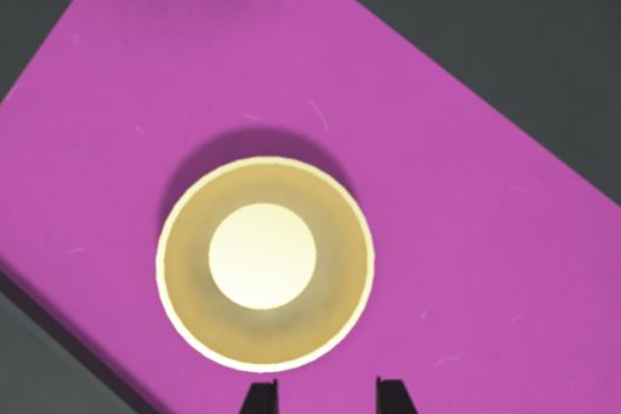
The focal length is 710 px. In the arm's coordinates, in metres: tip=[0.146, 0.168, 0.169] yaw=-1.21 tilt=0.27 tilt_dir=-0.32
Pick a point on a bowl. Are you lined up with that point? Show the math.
Bowl: at (265, 263)
Spot straight below the gripper: (246, 237)
Error right in the picture: about 0.009 m
Error up in the picture: about -0.015 m
Picture right, in the arm's axes = (cos(yaw), sin(yaw)) = (cos(-1.21), sin(-1.21)) = (0.353, -0.936)
Picture up, in the arm's axes = (-sin(yaw), cos(yaw)) = (0.936, 0.353)
Move = error right * picture right + error up * picture up = 0.009 * (0.353, -0.936) + (-0.015) * (0.936, 0.353) = (-0.011, -0.014) m
Target = tip + move = (0.146, 0.168) + (-0.011, -0.014) = (0.135, 0.154) m
Distance to move = sqrt((-0.011)^2 + (-0.014)^2) = 0.018 m
Lined up (within 0.02 m)? 0.018 < 0.02, so yes
